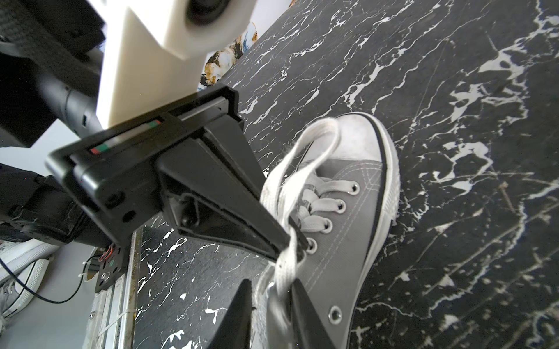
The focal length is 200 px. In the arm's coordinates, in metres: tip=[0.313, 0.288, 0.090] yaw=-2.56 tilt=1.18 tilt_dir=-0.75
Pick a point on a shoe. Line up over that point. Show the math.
Shoe: pixel (340, 193)
Where the gripper would land: (281, 289)
Error right in the image: about 0.032 m
Error up in the image: about 0.057 m
Image right, in the arm's axes = (cos(yaw), sin(yaw)) = (cos(-2.56), sin(-2.56)) = (-0.836, -0.549)
Image up, in the arm's axes = (-sin(yaw), cos(yaw)) = (0.549, -0.836)
Move = error right * image right + error up * image up = 0.032 * (-0.836, -0.549) + 0.057 * (0.549, -0.836) = (0.005, -0.065) m
Target = tip + move = (0.313, 0.288) + (0.005, -0.065) = (0.318, 0.223) m
Distance to move = sqrt(0.005^2 + (-0.065)^2) = 0.065 m
Lined up already (within 0.02 m)? 0.065 >= 0.02, so no
